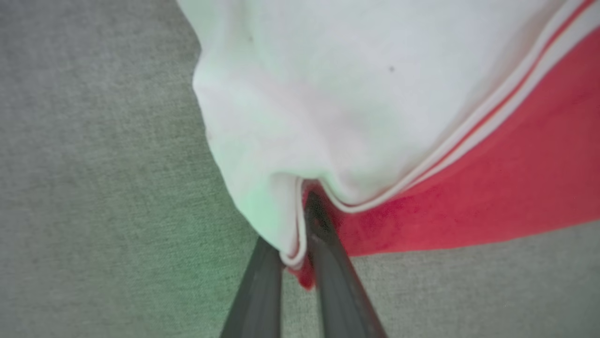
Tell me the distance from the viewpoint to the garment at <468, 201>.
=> 3.5 inches
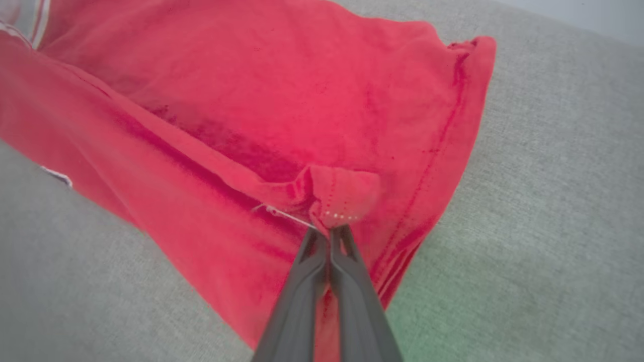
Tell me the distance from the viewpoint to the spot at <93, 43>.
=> 8.3 inches
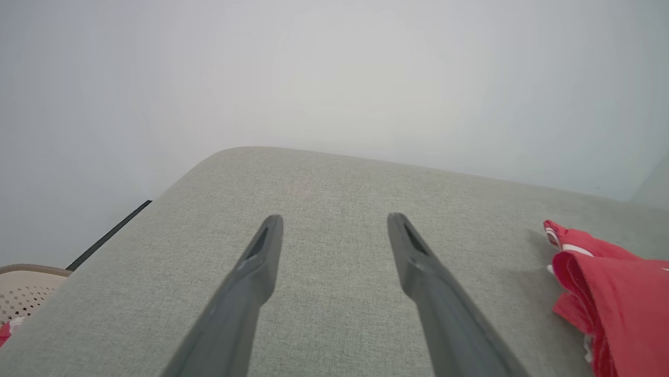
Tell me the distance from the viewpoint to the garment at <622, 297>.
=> 7.1 inches
